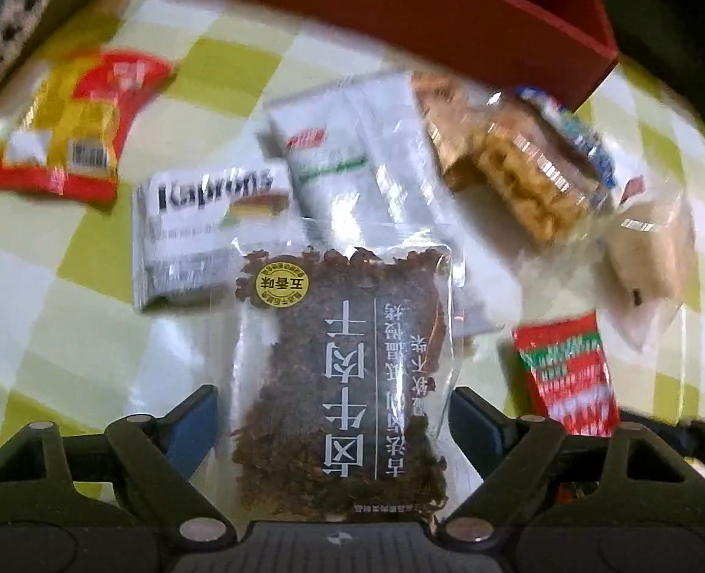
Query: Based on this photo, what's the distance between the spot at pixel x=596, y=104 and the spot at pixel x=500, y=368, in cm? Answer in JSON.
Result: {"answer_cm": 25.6}
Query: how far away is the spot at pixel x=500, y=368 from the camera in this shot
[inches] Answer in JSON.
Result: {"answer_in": 8.5}
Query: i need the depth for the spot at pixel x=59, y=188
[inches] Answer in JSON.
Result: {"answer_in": 7.1}
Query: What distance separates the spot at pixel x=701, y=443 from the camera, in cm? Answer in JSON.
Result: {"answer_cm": 16.3}
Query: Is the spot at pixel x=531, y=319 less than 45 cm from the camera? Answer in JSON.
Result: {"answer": true}
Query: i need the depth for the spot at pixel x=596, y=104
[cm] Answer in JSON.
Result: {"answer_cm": 31.8}
